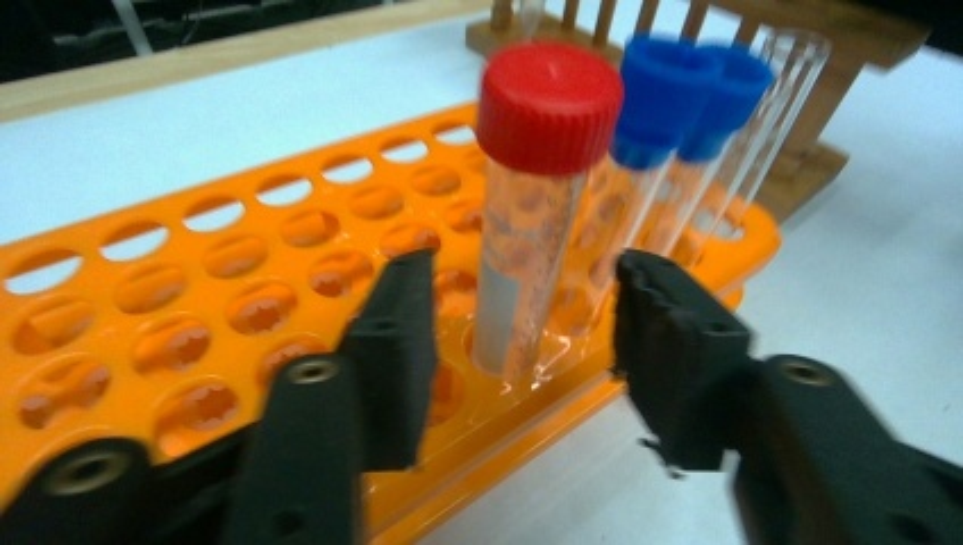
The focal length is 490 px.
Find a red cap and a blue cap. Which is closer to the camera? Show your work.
Red cap: pixel (550, 103), depth: about 6.4 cm
Blue cap: pixel (743, 82), depth: about 8.8 cm
Compare the depths: 6.4 < 8.8
Closer: red cap
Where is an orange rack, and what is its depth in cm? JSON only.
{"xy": [164, 298], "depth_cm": 13.2}
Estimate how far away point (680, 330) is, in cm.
7.3
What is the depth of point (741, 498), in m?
0.07
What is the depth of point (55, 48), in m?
1.22
